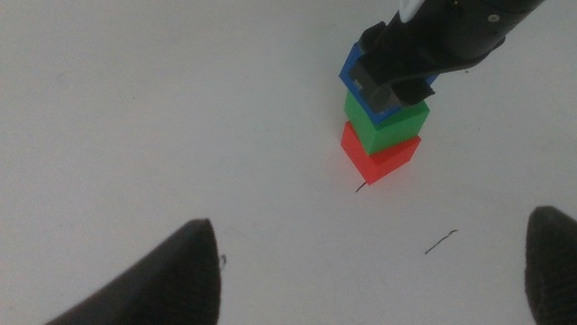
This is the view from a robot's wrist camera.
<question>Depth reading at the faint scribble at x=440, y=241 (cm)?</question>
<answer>46.1 cm</answer>
